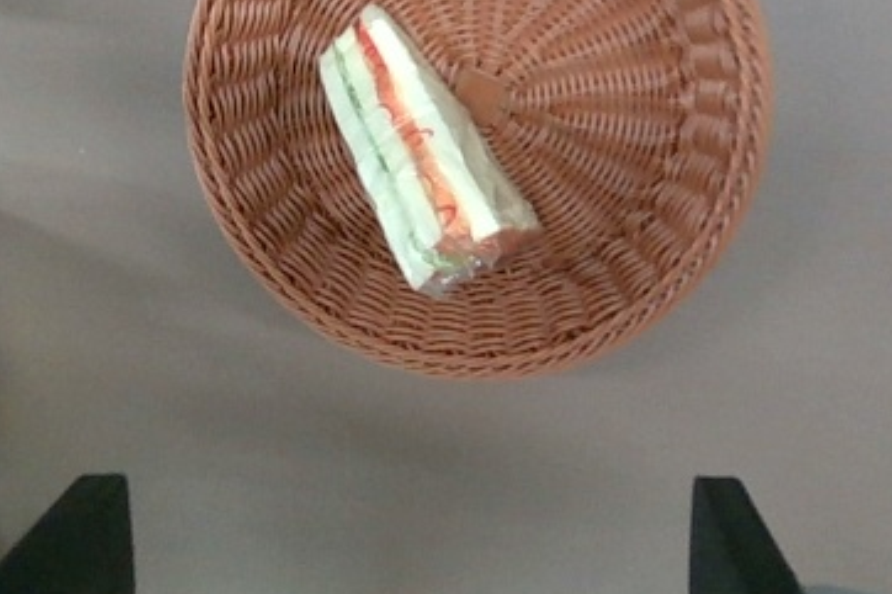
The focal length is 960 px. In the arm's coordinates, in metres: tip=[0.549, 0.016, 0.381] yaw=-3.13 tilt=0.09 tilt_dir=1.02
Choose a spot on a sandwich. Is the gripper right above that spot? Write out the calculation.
Sandwich: pixel (427, 149)
Where the gripper would land: (494, 121)
Offset right in the picture ≈ -0.029 m
Offset up in the picture ≈ 0.000 m
Picture right, in the arm's axes = (cos(yaw), sin(yaw)) = (cos(-3.13), sin(-3.13)) = (-1.000, -0.012)
Picture up, in the arm's axes = (-sin(yaw), cos(yaw)) = (0.012, -1.000)
Move = offset right · picture right + offset up · picture up = -0.029 · (-1.000, -0.012) + 0.000 · (0.012, -1.000) = (0.029, 0.000) m
Goal = tip + move = (0.549, 0.016) + (0.029, 0.000) = (0.578, 0.016) m
Length of the move = √(0.029² + 0.000²) = 0.029 m
Lined up (within 0.02 m)? 0.029 ≥ 0.02, so no
